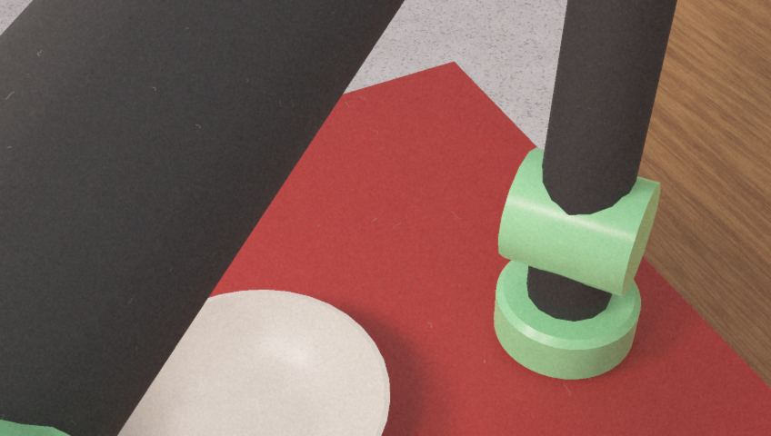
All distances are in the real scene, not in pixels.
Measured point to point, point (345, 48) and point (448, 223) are 510 mm apart.
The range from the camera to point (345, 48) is 163 mm.
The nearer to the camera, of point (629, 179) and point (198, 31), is point (198, 31).
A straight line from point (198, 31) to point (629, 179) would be 387 mm long.
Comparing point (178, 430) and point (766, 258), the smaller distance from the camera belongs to point (178, 430).
